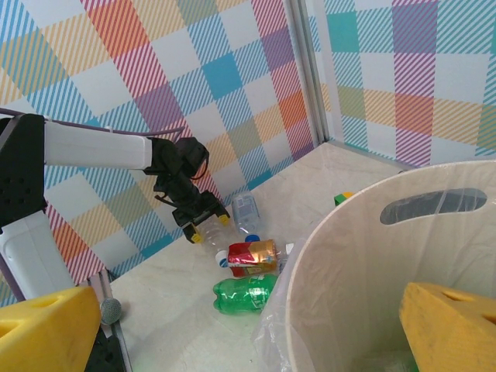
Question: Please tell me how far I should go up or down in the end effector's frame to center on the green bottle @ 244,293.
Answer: down: 32 cm

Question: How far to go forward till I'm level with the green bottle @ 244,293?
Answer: 32 cm

